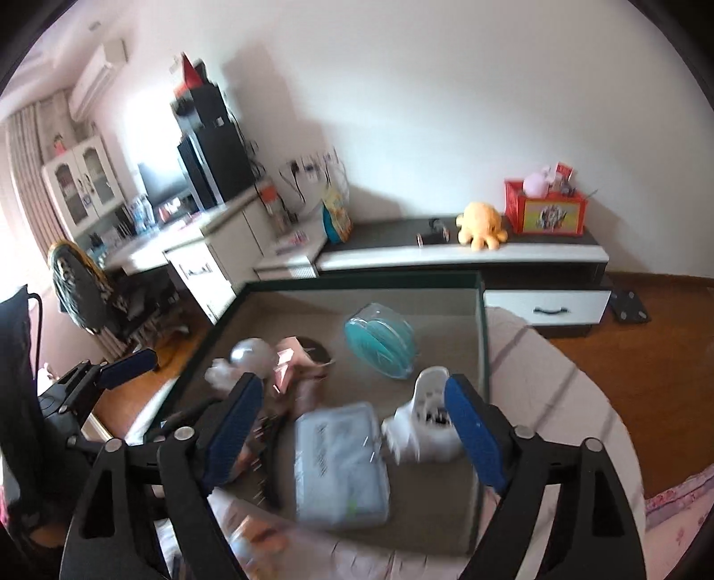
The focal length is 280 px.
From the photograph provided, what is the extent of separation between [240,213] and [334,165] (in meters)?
0.474

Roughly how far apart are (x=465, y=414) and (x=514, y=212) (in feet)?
3.582

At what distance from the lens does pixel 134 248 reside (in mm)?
1260

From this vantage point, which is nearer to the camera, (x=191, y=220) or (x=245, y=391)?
(x=245, y=391)

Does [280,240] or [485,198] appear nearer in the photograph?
[485,198]

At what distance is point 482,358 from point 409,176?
110.9 cm

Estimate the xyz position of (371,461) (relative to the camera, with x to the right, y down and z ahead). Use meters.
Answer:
(0.013, 0.102, 0.160)

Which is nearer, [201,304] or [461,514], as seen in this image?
[461,514]

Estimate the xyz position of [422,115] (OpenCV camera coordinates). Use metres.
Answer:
(0.288, -0.778, 0.901)

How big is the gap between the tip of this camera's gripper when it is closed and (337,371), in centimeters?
13.9

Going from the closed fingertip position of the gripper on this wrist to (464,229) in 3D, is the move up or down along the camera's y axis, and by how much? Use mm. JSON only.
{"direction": "up", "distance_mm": 318}

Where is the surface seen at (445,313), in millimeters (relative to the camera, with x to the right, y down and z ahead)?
(99, 8, 280)

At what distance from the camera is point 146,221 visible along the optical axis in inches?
62.79

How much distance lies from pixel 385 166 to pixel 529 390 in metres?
1.138

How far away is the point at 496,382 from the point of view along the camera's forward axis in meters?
0.209

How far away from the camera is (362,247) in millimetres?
1108

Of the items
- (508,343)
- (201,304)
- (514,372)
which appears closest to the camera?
(514,372)

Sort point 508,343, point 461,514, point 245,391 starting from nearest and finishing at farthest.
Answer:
point 245,391
point 461,514
point 508,343

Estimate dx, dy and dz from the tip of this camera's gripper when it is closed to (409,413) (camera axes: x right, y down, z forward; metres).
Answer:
(0.035, 0.032, 0.033)

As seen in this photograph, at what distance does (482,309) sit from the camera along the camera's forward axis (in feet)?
0.698

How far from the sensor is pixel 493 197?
1.046 metres

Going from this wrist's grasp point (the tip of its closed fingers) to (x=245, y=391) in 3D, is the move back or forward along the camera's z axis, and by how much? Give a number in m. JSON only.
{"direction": "back", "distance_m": 0.035}

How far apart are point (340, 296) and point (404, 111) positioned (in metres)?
1.018

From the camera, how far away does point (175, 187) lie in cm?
122.8

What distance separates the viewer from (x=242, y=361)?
244 millimetres

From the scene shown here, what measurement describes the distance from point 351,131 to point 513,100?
72.2 cm

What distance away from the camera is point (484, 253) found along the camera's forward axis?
34.58 inches
